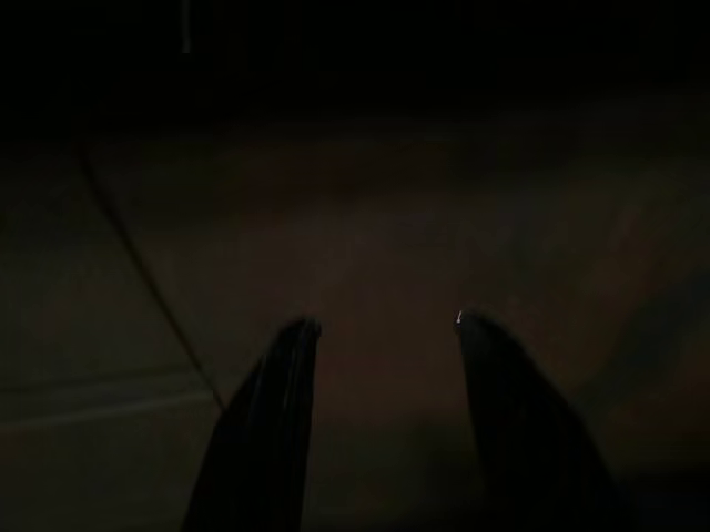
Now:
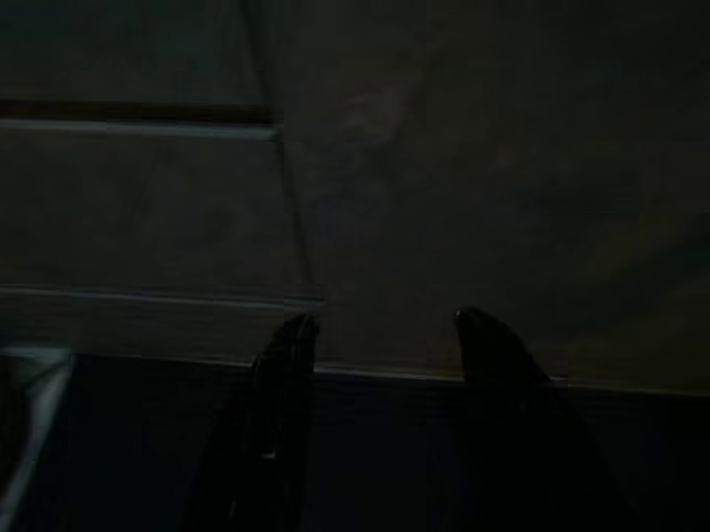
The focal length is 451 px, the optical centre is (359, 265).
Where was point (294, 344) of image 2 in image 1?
on the gripper
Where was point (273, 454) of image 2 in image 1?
on the gripper
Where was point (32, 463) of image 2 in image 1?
out of view
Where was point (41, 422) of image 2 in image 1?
out of view
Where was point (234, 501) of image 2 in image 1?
on the gripper
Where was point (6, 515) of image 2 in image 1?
out of view
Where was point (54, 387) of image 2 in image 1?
out of view
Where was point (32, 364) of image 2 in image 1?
out of view
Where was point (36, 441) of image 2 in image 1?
out of view
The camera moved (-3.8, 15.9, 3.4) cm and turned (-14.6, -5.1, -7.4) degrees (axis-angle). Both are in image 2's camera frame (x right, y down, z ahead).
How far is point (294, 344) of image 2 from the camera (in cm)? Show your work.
Match in image 1: it moves with the camera, so can't triangulate
Depth: about 9.2 cm
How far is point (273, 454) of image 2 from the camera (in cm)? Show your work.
Match in image 1: it moves with the camera, so can't triangulate
Depth: about 7.1 cm
